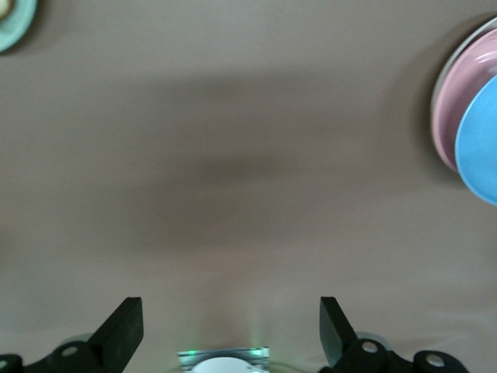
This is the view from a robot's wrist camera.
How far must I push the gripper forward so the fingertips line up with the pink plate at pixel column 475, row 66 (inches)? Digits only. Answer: 9.6
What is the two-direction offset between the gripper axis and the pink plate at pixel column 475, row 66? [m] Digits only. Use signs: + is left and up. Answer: [-0.302, 0.202]
